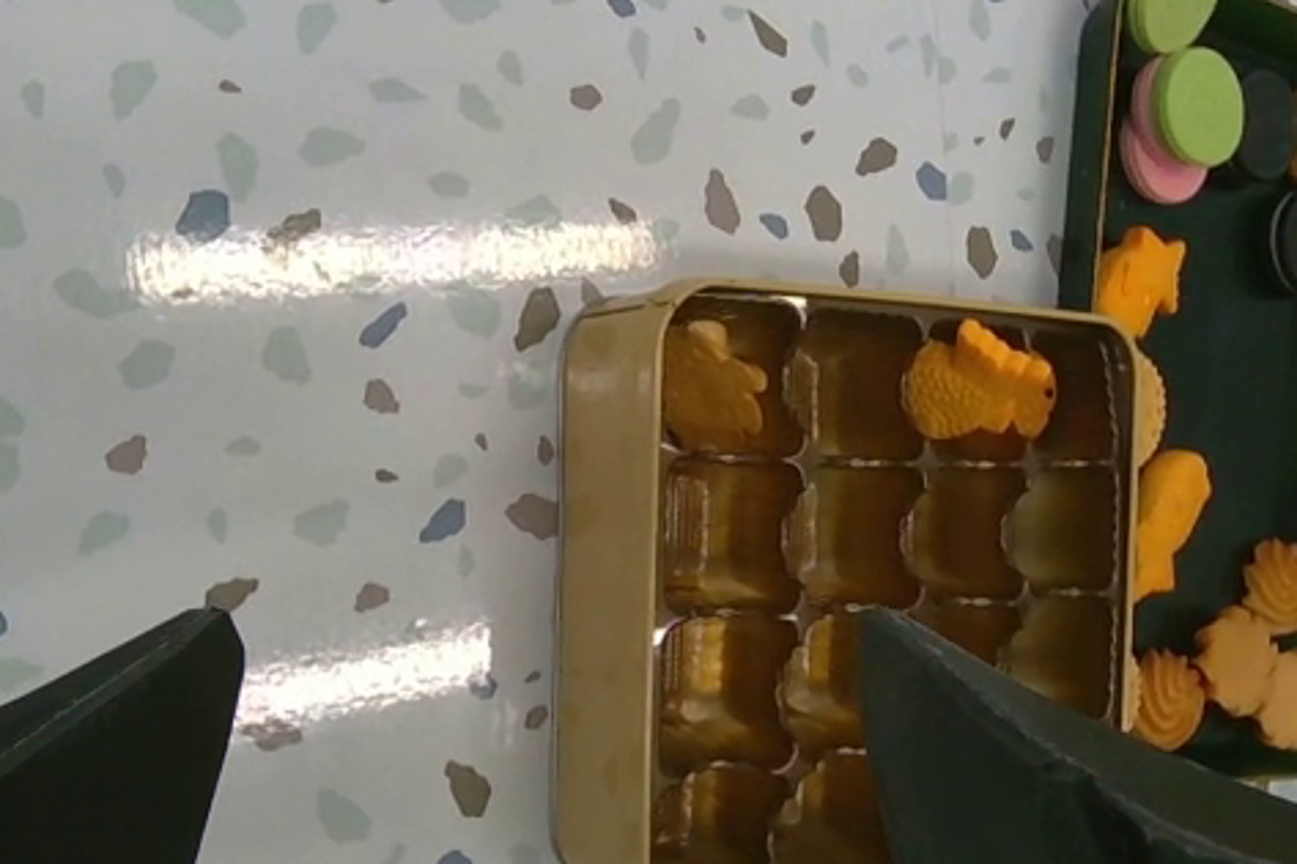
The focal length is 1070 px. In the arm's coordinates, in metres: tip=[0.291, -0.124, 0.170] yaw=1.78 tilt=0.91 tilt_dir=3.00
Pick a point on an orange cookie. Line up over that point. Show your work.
Orange cookie: at (1281, 574)
Where the gripper would land: (329, 538)
Offset right in the image: about 0.394 m
Offset up in the image: about -0.028 m
Image right, in the arm's axes = (cos(yaw), sin(yaw)) = (cos(1.78), sin(1.78)) = (-0.208, 0.978)
Image up, in the arm's axes = (-sin(yaw), cos(yaw)) = (-0.978, -0.208)
Move = offset right * image right + offset up * image up = 0.394 * (-0.208, 0.978) + (-0.028) * (-0.978, -0.208) = (-0.055, 0.391) m
New position = tip + move = (0.291, -0.124) + (-0.055, 0.391) = (0.236, 0.267) m
Distance to move = sqrt((-0.055)^2 + 0.391^2) = 0.395 m
Lined up before moving (within 0.02 m)? 0.395 >= 0.02, so no
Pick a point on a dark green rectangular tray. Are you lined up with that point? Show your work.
Dark green rectangular tray: at (1270, 374)
Where the gripper would land: (329, 538)
Offset right in the image: about 0.404 m
Offset up in the image: about 0.056 m
Image right, in the arm's axes = (cos(yaw), sin(yaw)) = (cos(1.78), sin(1.78)) = (-0.208, 0.978)
Image up, in the arm's axes = (-sin(yaw), cos(yaw)) = (-0.978, -0.208)
Move = offset right * image right + offset up * image up = 0.404 * (-0.208, 0.978) + 0.056 * (-0.978, -0.208) = (-0.139, 0.383) m
New position = tip + move = (0.291, -0.124) + (-0.139, 0.383) = (0.152, 0.259) m
Distance to move = sqrt((-0.139)^2 + 0.383^2) = 0.407 m
Lined up (within 0.02 m)? 0.407 >= 0.02, so no
